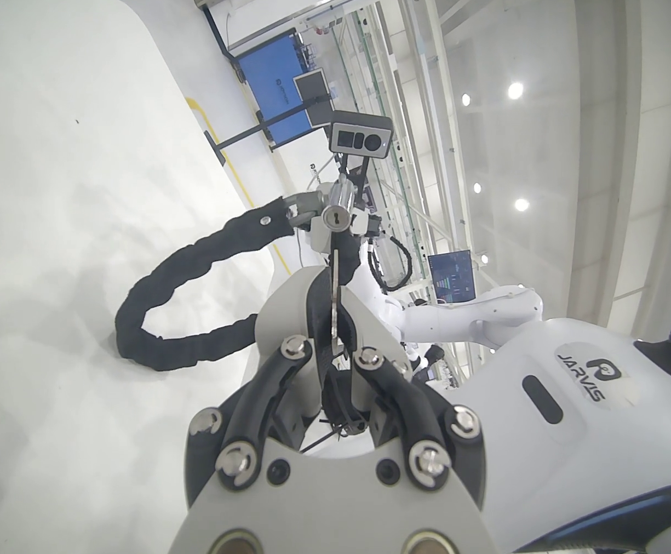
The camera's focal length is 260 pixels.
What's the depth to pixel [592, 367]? 29.5 cm.
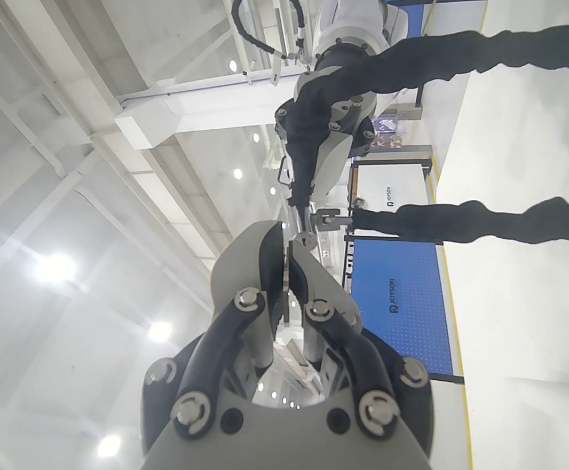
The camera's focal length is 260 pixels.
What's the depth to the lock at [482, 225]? 13.9 cm.
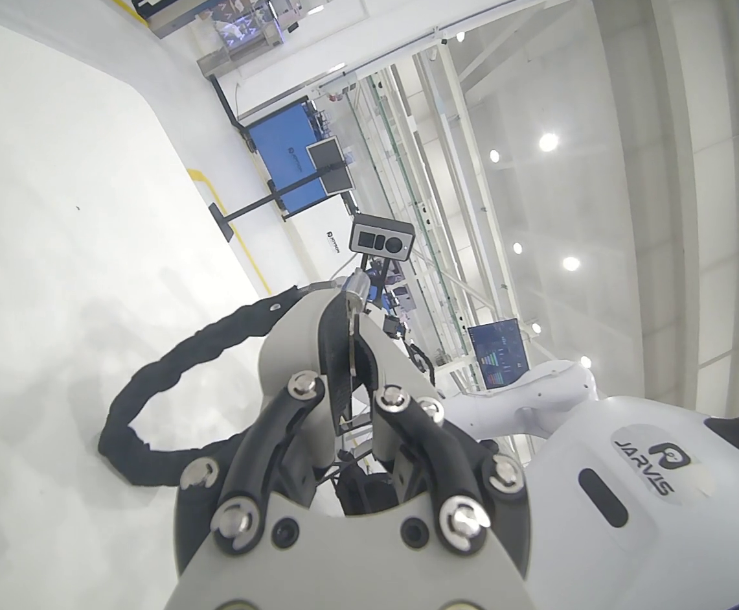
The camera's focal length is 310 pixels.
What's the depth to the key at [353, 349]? 11.8 cm.
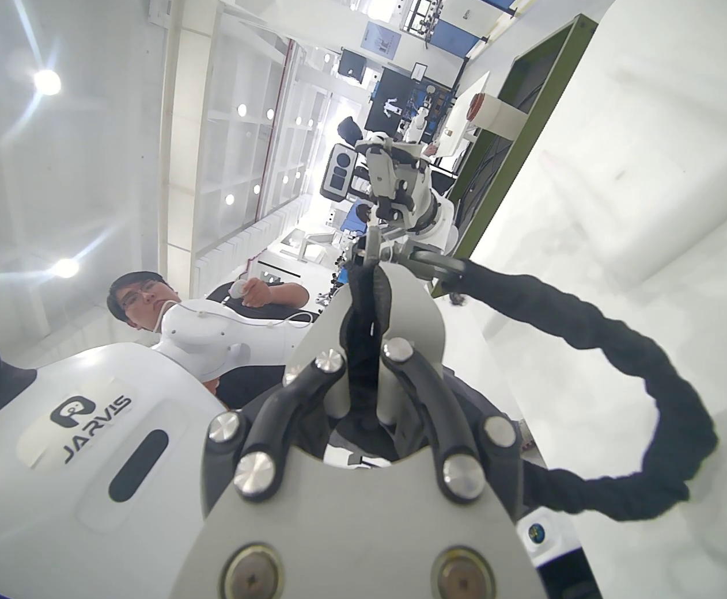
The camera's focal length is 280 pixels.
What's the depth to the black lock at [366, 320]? 12.1 cm.
